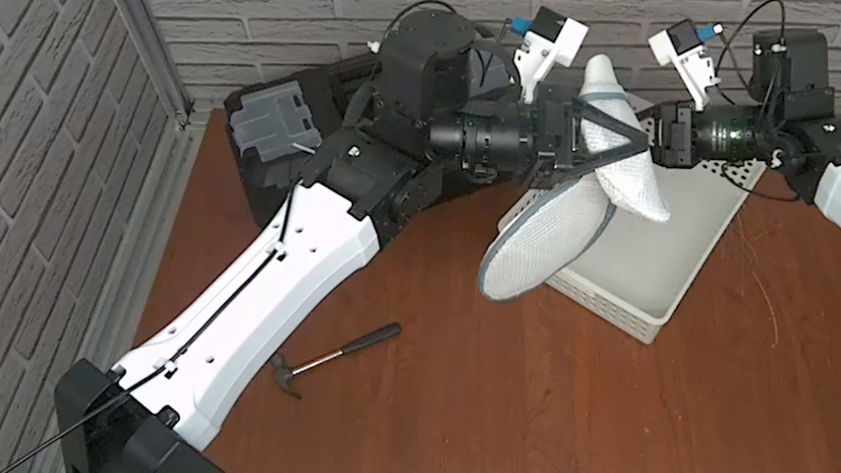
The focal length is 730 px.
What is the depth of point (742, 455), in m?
0.878
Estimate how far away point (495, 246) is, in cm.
63.8
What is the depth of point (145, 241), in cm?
109.8
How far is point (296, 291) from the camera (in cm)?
47.9
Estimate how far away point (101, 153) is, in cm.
102.7
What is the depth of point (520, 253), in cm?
64.8
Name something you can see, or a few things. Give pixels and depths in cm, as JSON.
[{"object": "black handled hammer", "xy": [283, 367], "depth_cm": 92.7}]
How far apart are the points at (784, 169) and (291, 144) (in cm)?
60.1
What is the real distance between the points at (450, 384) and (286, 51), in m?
0.605
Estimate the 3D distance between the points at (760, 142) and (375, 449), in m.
0.565
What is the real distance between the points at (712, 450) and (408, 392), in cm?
37.9
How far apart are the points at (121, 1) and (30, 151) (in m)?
0.303
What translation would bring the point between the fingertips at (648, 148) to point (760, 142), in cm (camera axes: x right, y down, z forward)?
11.5, -0.8, 5.9
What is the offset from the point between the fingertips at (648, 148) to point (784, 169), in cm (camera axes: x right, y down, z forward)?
12.5, 1.7, 2.9
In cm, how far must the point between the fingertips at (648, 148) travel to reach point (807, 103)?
17.4
